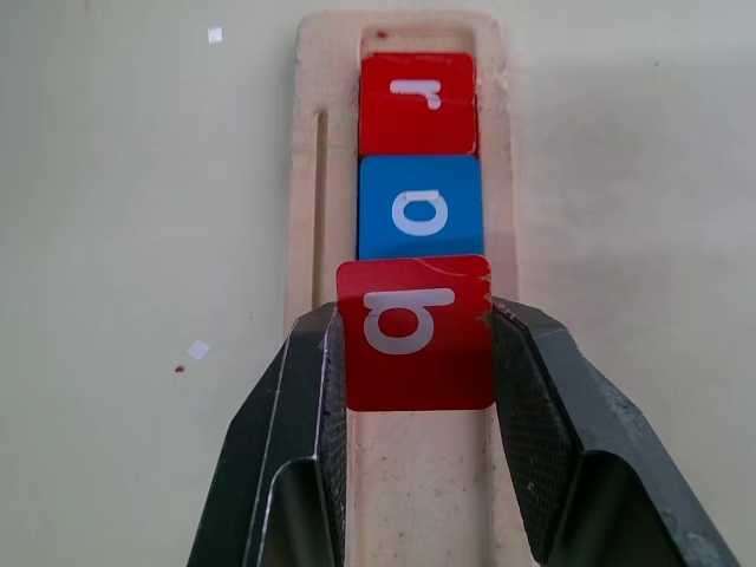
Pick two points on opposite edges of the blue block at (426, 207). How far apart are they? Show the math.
Actual size ≈ 3.0 cm
Opposite edges: (359, 207), (481, 207)
Apparent size = 481 - 359 = 122 px
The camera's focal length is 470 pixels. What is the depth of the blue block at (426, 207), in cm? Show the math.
Distance from the camera = focal length · actual size / apparent size = 470 · 3.0 / 122 = 11.6 cm
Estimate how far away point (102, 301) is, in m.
0.125
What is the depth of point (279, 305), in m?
0.121
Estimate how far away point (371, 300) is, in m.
0.093
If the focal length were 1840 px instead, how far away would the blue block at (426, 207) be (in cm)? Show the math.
Distance from the camera = focal length · actual size / apparent size = 1840 · 3.0 / 122 = 45.2 cm
